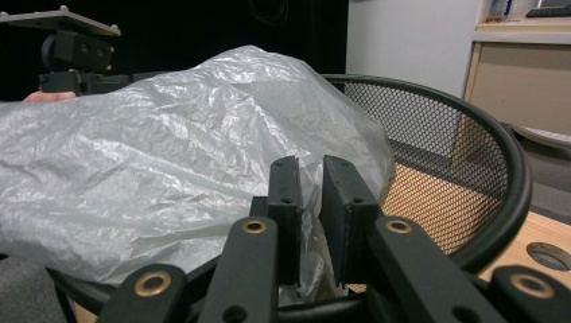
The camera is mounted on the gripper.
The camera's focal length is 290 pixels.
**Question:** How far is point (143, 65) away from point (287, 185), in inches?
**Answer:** 55 in

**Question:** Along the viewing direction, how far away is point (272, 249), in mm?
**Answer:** 63 mm

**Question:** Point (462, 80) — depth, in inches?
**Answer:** 55 in

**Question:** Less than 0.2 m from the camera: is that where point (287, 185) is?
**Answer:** Yep

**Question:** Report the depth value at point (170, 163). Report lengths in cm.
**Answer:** 14 cm

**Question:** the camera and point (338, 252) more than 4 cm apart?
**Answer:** Yep

